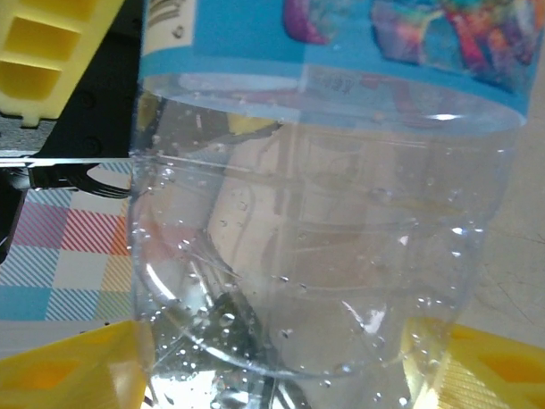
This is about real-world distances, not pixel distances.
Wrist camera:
the spot at (x=61, y=150)–the spot at (x=5, y=378) distance = 6.7 cm
farther one between the spot at (x=79, y=371) and the spot at (x=533, y=338) = The spot at (x=533, y=338)
depth at the spot at (x=61, y=224) = 64.3 cm
3D distance between the spot at (x=26, y=265) and the spot at (x=533, y=338) = 75.1 cm
